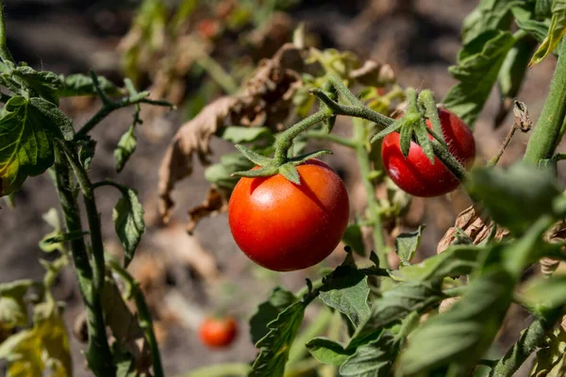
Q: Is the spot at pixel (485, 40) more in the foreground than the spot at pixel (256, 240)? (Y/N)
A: N
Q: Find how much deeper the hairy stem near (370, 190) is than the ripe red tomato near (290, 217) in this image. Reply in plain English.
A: About 86 millimetres.
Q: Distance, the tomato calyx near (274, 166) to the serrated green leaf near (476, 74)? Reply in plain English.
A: approx 105 millimetres
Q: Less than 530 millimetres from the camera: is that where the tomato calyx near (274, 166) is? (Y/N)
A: Y
